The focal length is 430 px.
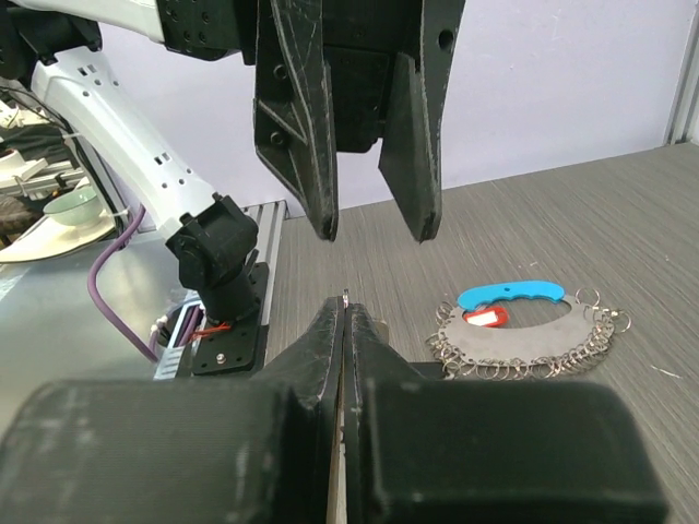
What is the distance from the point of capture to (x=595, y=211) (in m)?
0.59

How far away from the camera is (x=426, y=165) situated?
164 mm

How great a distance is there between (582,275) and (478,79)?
386 mm

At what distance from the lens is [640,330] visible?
16.28 inches

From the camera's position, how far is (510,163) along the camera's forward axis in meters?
0.79

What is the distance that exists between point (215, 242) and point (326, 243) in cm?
23.0

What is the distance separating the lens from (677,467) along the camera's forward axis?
1.009ft

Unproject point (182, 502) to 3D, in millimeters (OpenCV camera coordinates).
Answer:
(-12, 17, 29)

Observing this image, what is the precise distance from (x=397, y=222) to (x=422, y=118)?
498mm

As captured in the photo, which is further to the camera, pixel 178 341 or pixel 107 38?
pixel 107 38

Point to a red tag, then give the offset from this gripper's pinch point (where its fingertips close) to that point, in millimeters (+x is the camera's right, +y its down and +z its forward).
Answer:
[484, 318], offset (145, 43, 307)

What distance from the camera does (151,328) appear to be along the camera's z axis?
55.0 cm

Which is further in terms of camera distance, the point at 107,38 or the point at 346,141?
the point at 107,38

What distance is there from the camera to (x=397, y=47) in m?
0.19

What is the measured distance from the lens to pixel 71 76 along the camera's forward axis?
0.39m

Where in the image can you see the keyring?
[522,347]

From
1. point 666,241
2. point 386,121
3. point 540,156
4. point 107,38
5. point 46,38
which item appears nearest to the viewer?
point 386,121

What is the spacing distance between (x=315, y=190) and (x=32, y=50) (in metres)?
0.38

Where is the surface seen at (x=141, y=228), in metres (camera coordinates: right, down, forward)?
(-0.391, -0.061, 0.792)
